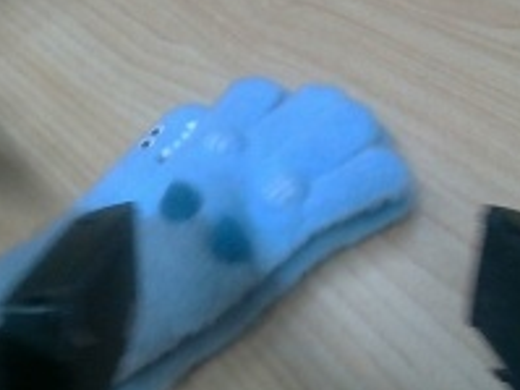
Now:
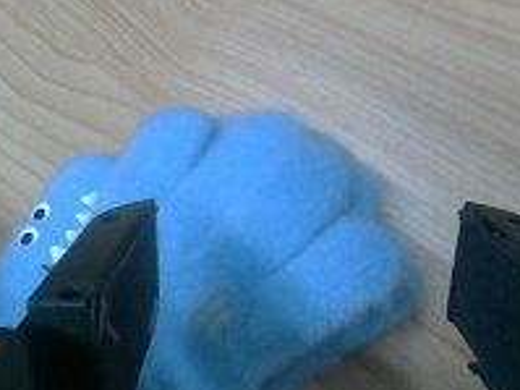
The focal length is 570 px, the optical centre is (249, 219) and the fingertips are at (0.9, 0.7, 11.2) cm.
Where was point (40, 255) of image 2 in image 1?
[158, 158]
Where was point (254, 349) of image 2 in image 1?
[304, 217]
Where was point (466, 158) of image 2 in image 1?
[456, 117]
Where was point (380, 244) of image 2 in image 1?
[394, 163]
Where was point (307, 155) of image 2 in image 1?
[349, 111]
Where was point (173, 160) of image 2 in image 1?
[254, 108]
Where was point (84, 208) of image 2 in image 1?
[187, 129]
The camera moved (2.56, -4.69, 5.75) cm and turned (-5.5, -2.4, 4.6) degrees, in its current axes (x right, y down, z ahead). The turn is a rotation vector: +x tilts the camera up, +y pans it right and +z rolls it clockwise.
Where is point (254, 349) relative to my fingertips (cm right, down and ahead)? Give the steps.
In image 1: (304, 217)
Lens distortion: small
Corrected for the turn = (304, 217) rotated by (5.5, 2.4, -4.6) degrees = (326, 157)
Shift in y = 157 - 349 = -192 px
Pixels from centre = 157 - 219 = -62 px
Depth = (focal length * move down - pixels from centre * move ahead) / shift = (570 * (-4.69) - (-62) * 5.75) / (-192) = (-2673.3 - (-356.5)) / (-192) = -2316.8 / (-192) = 12.1 cm
Right of the camera = (x - centre x) * depth / focal length = (254 - 249) * 12.1 / 570 = 0.1 cm
Down from the camera = (y - centre y) * depth / focal length = (349 - 219) * 12.1 / 570 = 2.8 cm
Offset = (right, down, depth) - fingertips = (0.1, 2.8, 12.1) - (0.9, 0.7, 11.2) = (-0.8, 2.1, 0.9) cm
Between the fingers? no
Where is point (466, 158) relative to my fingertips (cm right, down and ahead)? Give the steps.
In image 1: (456, 117)
Lens distortion: small
Corrected for the turn = (456, 117) rotated by (5.5, 2.4, -4.6) degrees = (477, 39)
Shift in y = 39 - 158 = -119 px
Pixels from centre = 39 - 219 = -180 px
Depth = (focal length * move down - pixels from centre * move ahead) / shift = (570 * (-4.69) - (-180) * 5.75) / (-119) = (-2673.3 - (-1035)) / (-119) = -1638.3 / (-119) = 13.8 cm
Right of the camera = (x - centre x) * depth / focal length = (466 - 249) * 13.8 / 570 = 5.3 cm
Down from the camera = (y - centre y) * depth / focal length = (158 - 219) * 13.8 / 570 = -1.5 cm
Offset = (right, down, depth) - fingertips = (5.3, -1.5, 13.8) - (0.9, 0.7, 11.2) = (4.4, -2.2, 2.6) cm
Between the fingers? no
